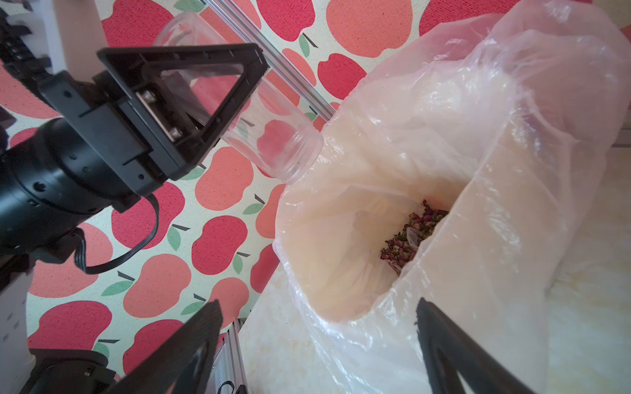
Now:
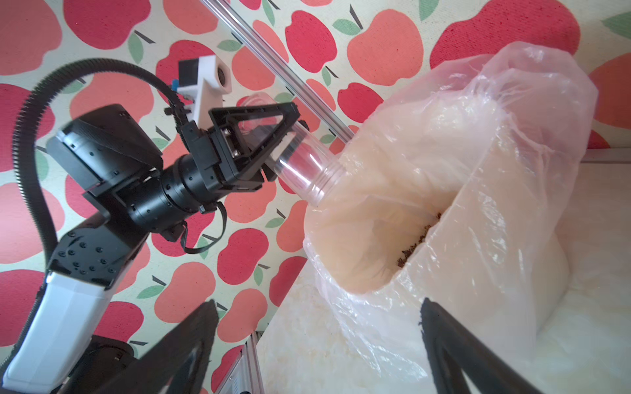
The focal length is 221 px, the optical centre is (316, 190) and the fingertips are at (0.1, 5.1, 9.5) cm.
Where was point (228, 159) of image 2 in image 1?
[163, 144]
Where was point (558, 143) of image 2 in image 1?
[584, 131]
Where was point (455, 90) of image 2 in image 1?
[453, 60]
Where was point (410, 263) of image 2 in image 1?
[395, 289]
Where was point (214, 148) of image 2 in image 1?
[131, 127]
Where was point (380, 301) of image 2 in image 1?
[357, 336]
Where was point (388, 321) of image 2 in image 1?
[368, 358]
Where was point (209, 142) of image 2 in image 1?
[119, 118]
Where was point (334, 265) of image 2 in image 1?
[306, 274]
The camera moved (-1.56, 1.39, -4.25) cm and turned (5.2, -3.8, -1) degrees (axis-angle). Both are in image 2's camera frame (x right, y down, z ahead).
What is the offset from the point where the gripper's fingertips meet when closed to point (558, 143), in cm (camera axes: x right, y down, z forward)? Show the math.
Match in image 1: (584, 131)
Lens distortion: small
With the camera's turn undone = (584, 131) rotated by (-5.2, 3.8, 1) degrees = (618, 153)
Parallax in x = 618 - 558 = 60 px
Pixels from centre = 618 - 316 = 302 px
Depth = (focal length * move right - pixels from centre * move ahead) / parallax = (221 * (-1.56) - 302 * (-4.25)) / 60 = (-344.76 - (-1283.5)) / 60 = 938.74 / 60 = 15.6 cm
Right of the camera ~ 17.1 cm
Down from the camera ~ -3.0 cm
Offset = (right, down, depth) - fingertips = (17.1, -3.0, 15.6) - (0.1, 5.1, 9.5) = (17.0, -8.1, 6.1) cm
Between the fingers? no
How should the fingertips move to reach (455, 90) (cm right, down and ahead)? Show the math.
Match in image 1: (453, 60)
Lens distortion: small
With the camera's turn undone = (453, 60) rotated by (-5.2, 3.8, 1) degrees = (469, 83)
Parallax in x = 469 - 455 = 14 px
Pixels from centre = 469 - 316 = 153 px
Depth = (focal length * move right - pixels from centre * move ahead) / parallax = (221 * (-1.56) - 153 * (-4.25)) / 14 = (-344.76 - (-650.25)) / 14 = 305.49 / 14 = 21.8 cm
Right of the camera ~ 13.6 cm
Down from the camera ~ -9.2 cm
Offset = (right, down, depth) - fingertips = (13.6, -9.2, 21.8) - (0.1, 5.1, 9.5) = (13.5, -14.3, 12.3) cm
Between the fingers? no
